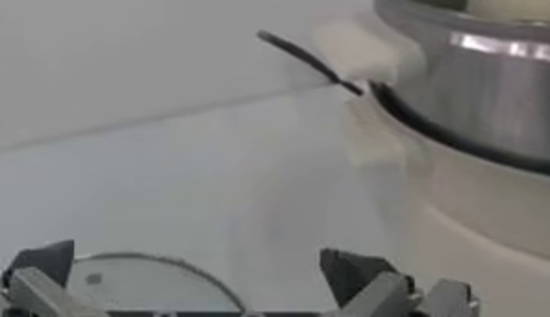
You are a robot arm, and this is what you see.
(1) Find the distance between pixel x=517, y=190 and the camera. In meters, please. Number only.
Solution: 0.324
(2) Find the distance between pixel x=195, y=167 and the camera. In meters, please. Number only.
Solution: 0.642
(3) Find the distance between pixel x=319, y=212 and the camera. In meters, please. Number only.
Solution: 0.555
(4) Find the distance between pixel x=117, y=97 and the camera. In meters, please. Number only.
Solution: 0.726
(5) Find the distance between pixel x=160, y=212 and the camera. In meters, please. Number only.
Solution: 0.578
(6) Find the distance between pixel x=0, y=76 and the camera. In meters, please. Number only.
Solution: 0.683
